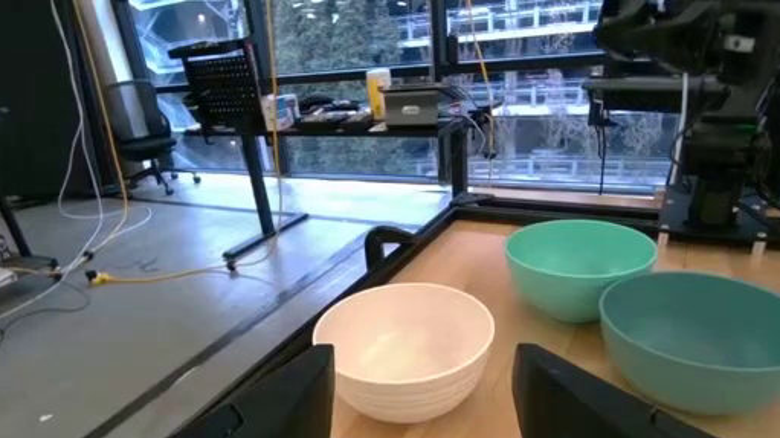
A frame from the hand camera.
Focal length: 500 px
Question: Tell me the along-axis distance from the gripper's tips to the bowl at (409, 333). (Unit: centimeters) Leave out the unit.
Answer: 31.8

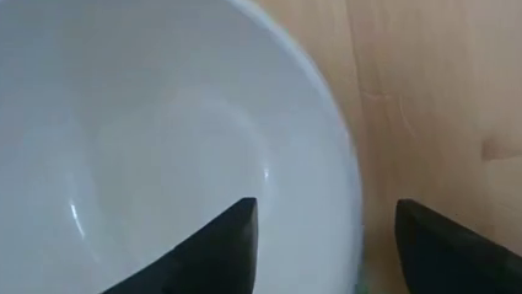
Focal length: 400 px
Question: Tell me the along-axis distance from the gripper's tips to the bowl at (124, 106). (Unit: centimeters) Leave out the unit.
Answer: 7.7

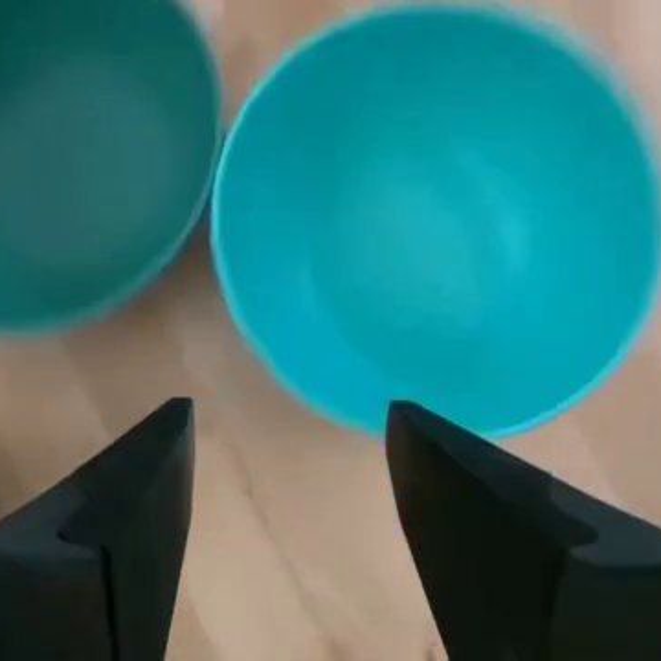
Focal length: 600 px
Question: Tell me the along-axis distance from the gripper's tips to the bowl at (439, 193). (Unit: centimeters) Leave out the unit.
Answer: 18.6

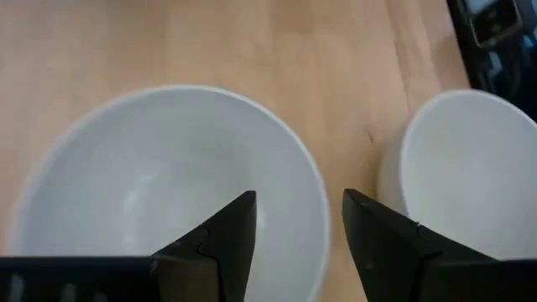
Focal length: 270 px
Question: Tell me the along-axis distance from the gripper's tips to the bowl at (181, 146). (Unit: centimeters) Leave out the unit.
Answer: 8.0

